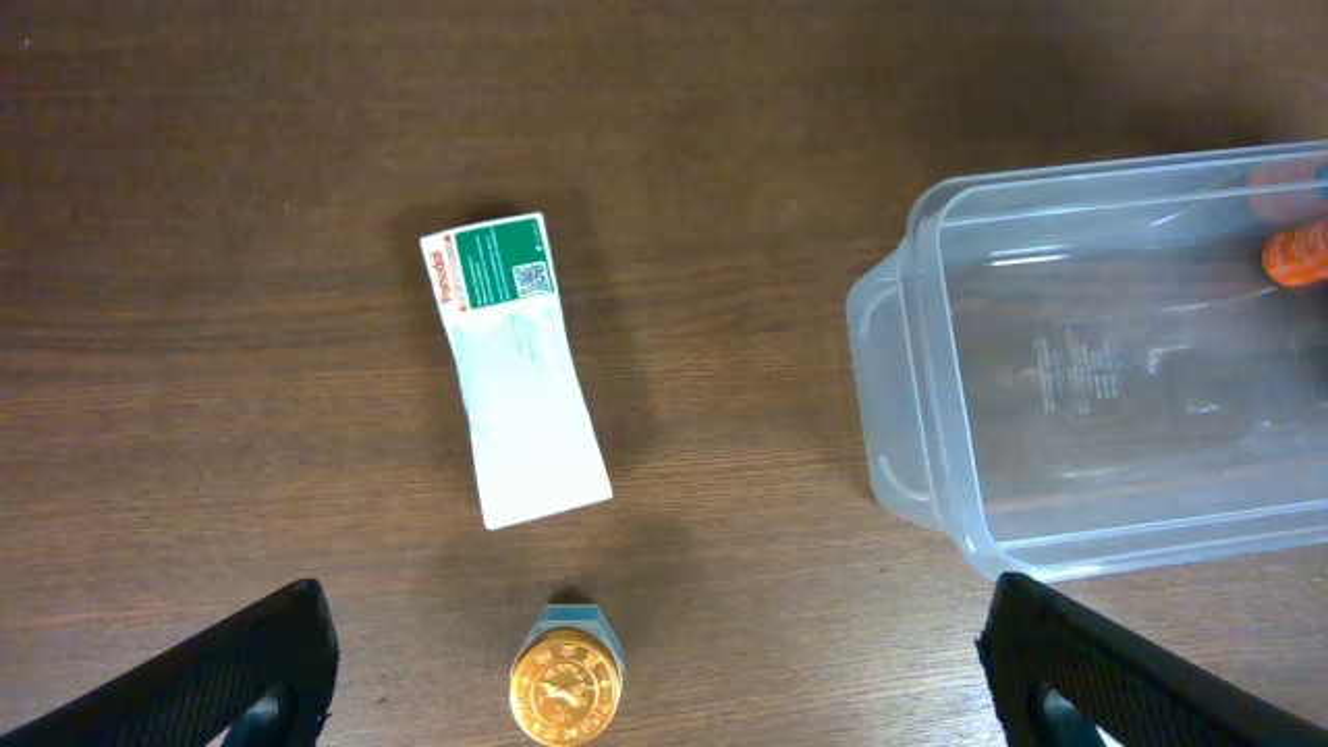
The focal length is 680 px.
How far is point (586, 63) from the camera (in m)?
0.316
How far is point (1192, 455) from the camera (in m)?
0.323
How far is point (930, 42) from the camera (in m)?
0.335
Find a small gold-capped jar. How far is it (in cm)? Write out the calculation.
Position in the image: (569, 662)
Edges: (511, 675), (623, 675)
Size in pixels = 623 - 511 = 112 px
Real size ≈ 3.9 cm
Distance = focal length × real size / size in pixels = 680 × 3.9 / 112 = 23.7 cm
